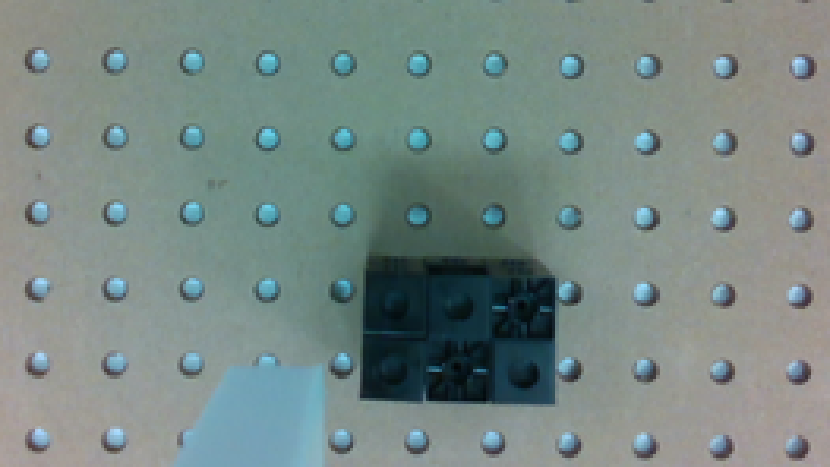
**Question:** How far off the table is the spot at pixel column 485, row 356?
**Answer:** About 1.5 in

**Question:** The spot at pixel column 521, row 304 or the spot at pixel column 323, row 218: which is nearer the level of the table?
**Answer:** The spot at pixel column 323, row 218

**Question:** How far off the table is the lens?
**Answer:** About 12.6 in

